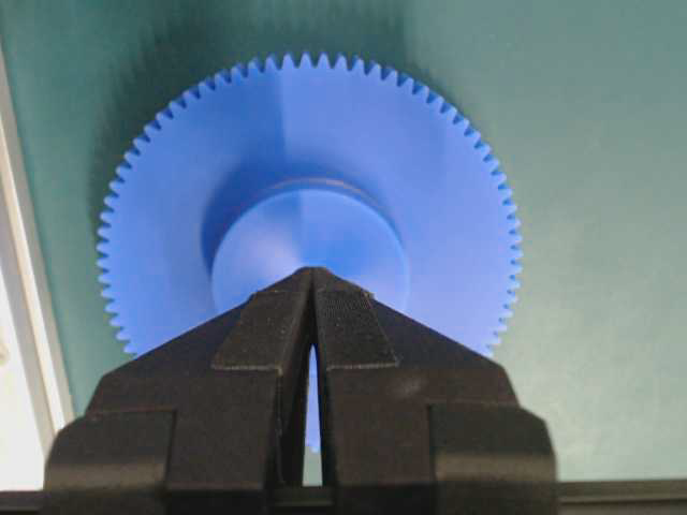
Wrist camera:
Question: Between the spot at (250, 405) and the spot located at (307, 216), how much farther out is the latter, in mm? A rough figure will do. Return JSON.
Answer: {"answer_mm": 94}

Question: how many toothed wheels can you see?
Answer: just one

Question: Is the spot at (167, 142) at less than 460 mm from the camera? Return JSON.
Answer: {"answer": true}

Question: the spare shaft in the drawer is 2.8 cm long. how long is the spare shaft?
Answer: 2.8 cm

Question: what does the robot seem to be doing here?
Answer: it seems to be lining up its gripper to pick up a gear.

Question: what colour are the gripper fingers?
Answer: black

